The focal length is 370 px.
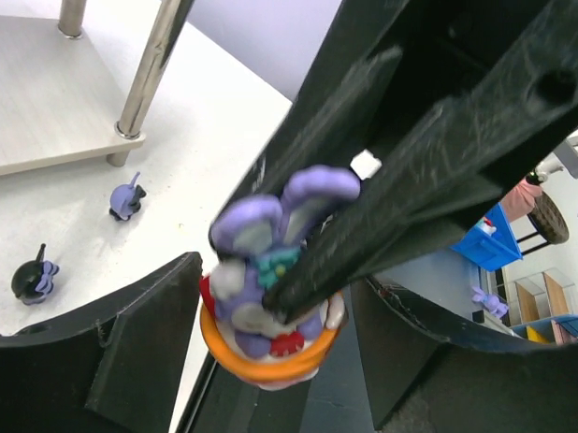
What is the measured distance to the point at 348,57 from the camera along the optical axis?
0.10 meters

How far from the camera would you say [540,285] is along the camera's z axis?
2.41 metres

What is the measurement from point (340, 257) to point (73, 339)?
0.193ft

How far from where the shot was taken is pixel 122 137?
443 millimetres

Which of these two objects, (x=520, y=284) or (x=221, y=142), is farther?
(x=520, y=284)

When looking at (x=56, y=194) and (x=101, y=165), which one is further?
(x=101, y=165)

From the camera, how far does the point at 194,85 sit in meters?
0.66

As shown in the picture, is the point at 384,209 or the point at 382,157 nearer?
the point at 384,209

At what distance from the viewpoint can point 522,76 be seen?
80mm

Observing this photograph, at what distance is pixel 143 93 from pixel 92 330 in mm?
380

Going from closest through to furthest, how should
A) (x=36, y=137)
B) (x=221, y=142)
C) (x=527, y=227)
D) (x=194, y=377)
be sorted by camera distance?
(x=36, y=137) → (x=194, y=377) → (x=221, y=142) → (x=527, y=227)

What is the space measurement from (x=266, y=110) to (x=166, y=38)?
15.74 inches

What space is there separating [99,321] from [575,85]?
0.371 feet

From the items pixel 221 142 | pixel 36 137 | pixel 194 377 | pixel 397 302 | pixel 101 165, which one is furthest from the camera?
pixel 221 142

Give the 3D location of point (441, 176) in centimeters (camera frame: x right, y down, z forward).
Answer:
(3.5, -0.9, 8.5)

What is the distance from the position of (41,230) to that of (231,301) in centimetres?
39.7

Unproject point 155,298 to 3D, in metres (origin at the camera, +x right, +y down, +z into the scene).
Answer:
(-0.037, 0.023, 0.100)

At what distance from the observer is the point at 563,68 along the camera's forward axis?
76mm

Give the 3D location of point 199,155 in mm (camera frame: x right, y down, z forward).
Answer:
(-142, -96, 585)

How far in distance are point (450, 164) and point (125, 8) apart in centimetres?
74.1

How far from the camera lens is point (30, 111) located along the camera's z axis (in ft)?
1.29

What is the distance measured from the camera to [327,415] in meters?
0.49

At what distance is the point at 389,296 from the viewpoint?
9.9 cm
